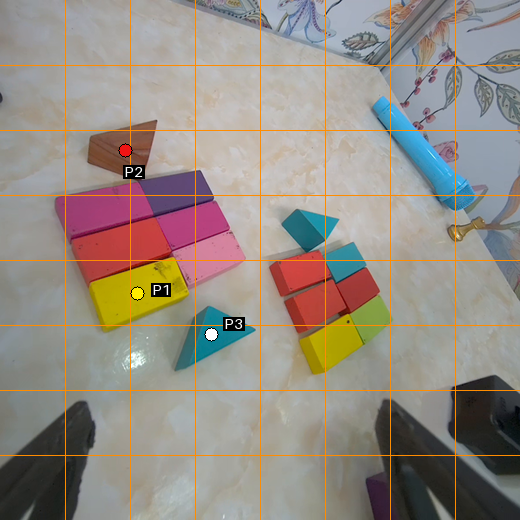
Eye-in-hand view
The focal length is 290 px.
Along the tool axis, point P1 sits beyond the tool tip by 10.1 cm.
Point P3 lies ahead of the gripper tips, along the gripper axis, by 8.8 cm.
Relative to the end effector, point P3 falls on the left.
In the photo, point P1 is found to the left of the gripper.
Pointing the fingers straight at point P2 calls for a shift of 8.4 cm to the left and 5.3 cm up.
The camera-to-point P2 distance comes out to 22.0 cm.
